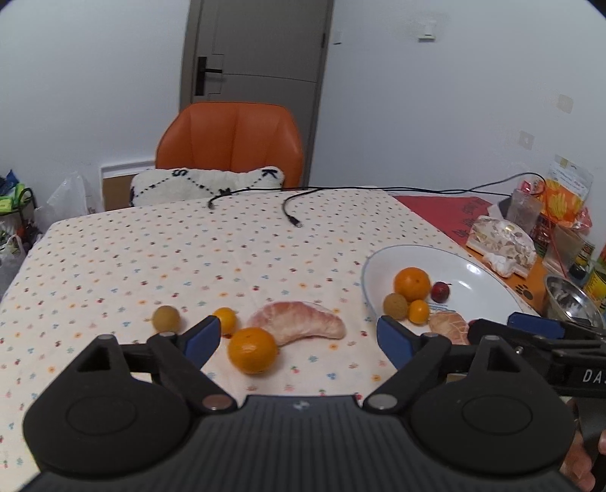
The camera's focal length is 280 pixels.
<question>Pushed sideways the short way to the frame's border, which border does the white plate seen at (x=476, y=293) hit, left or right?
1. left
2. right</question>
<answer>2.</answer>
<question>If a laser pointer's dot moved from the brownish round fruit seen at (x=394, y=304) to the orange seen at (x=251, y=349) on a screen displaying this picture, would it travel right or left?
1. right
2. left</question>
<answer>2.</answer>
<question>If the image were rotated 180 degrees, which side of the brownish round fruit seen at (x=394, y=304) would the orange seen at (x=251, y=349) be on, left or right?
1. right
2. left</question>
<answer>1.</answer>
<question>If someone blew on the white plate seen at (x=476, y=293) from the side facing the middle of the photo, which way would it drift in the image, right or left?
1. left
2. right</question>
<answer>2.</answer>
